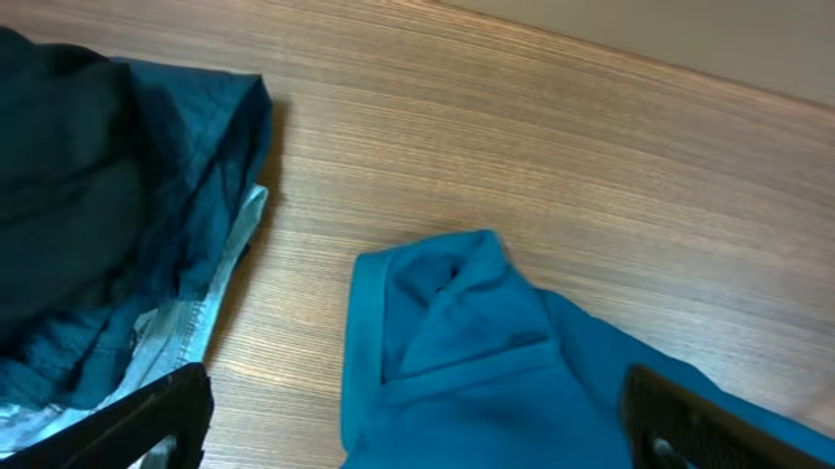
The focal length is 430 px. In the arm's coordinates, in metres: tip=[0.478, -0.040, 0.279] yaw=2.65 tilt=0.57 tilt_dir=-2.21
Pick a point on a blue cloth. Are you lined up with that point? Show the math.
Blue cloth: pixel (485, 369)
Spot straight below the gripper: (386, 307)
Offset right in the image ≈ 0.085 m
Offset up in the image ≈ -0.052 m
Image right, in the arm's axes = (cos(yaw), sin(yaw)) = (cos(2.65), sin(2.65)) = (-0.882, 0.472)
Image up, in the arm's axes = (-sin(yaw), cos(yaw)) = (-0.472, -0.882)
Move = offset right × image right + offset up × image up = 0.085 × (-0.882, 0.472) + (-0.052) × (-0.472, -0.882) = (-0.050, 0.086) m
New position = tip + move = (0.478, -0.040) + (-0.050, 0.086) = (0.428, 0.046) m
Length of the move = √((-0.050)² + 0.086²) = 0.099 m
Lined up (within 0.02 m)? 0.099 ≥ 0.02, so no
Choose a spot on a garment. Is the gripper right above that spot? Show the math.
Garment: pixel (73, 194)
Spot straight below the gripper: (386, 307)
Offset right in the image ≈ -0.192 m
Offset up in the image ≈ 0.073 m
Image right, in the arm's axes = (cos(yaw), sin(yaw)) = (cos(2.65), sin(2.65)) = (-0.882, 0.472)
Image up, in the arm's axes = (-sin(yaw), cos(yaw)) = (-0.472, -0.882)
Move = offset right × image right + offset up × image up = -0.192 × (-0.882, 0.472) + 0.073 × (-0.472, -0.882) = (0.135, -0.155) m
New position = tip + move = (0.478, -0.040) + (0.135, -0.155) = (0.613, -0.195) m
Length of the move = √(0.135² + (-0.155)²) = 0.206 m
Lined up (within 0.02 m)? 0.206 ≥ 0.02, so no
